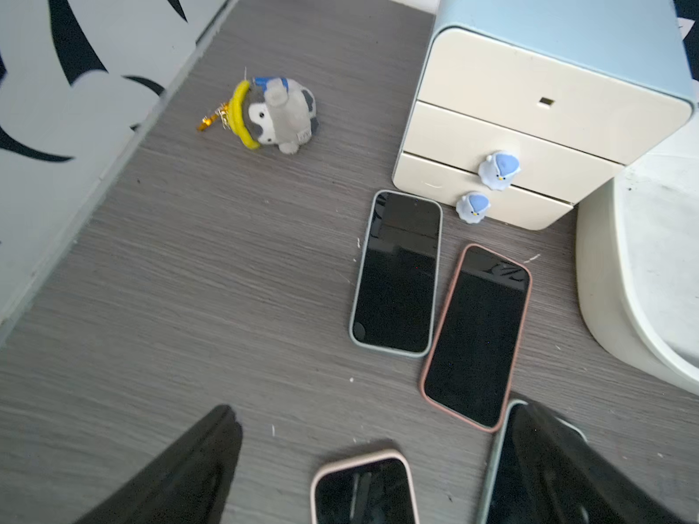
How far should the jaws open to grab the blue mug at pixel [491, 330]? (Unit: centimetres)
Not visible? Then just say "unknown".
unknown
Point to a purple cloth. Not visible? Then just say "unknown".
unknown
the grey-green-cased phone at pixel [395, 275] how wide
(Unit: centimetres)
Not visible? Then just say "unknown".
Around 7.5cm across.
